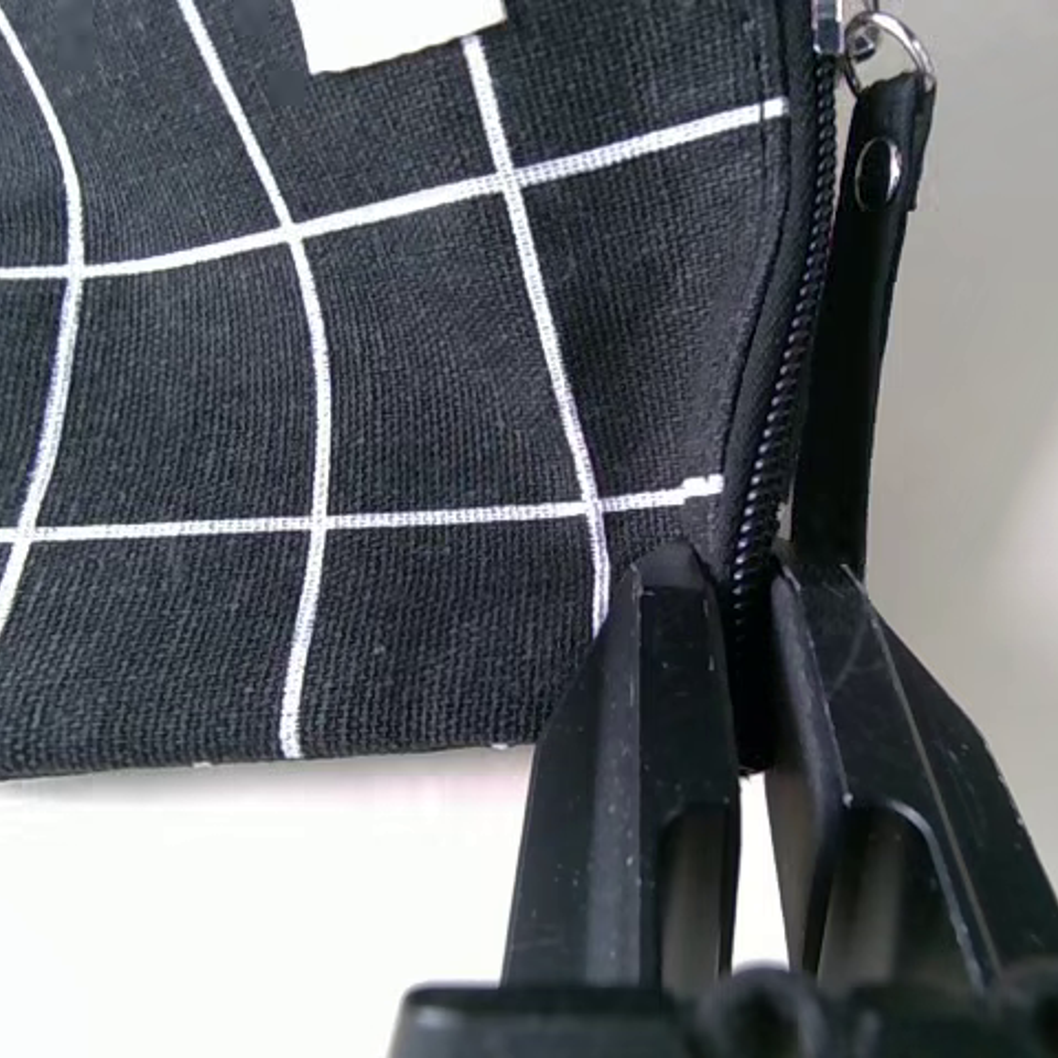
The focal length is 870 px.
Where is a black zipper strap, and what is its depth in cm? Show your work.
Position in the image: (889, 131)
Edge pixels: (823, 564), (895, 77)
Apparent size = sqrt((895 - 823)**2 + (564 - 77)**2) = 492 px
True size ~ 4.9 cm
Depth = focal length * true size / apparent size = 870 * 4.9 / 492 = 8.7 cm
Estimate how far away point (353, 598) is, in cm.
10.9
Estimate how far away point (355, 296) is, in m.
0.118
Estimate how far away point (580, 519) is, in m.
0.107
